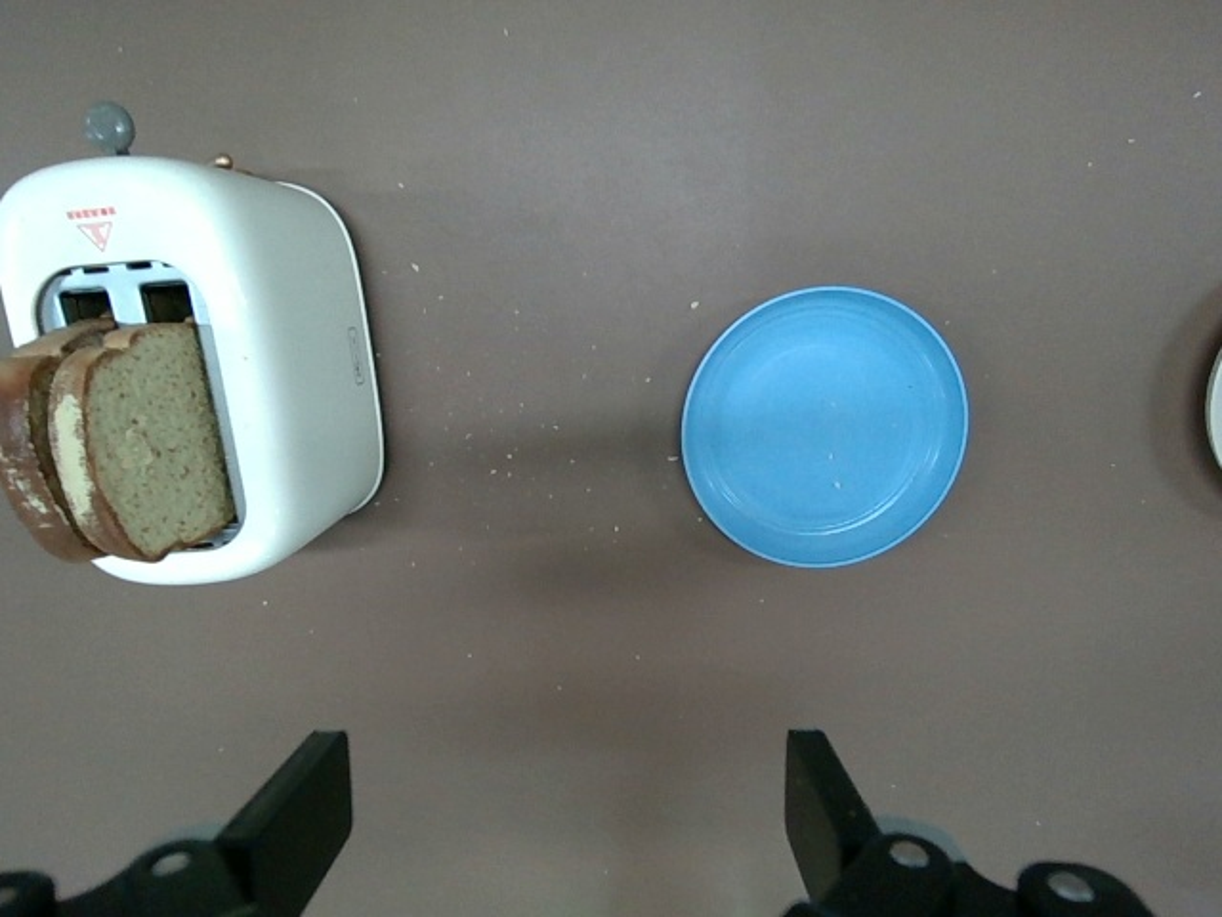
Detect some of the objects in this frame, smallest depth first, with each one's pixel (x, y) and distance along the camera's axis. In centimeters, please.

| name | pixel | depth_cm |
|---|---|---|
| brown bread slice | [29, 478] | 31.6 |
| brown bread slice | [136, 444] | 33.6 |
| white toaster | [266, 272] | 38.4 |
| blue plate | [823, 426] | 53.2 |

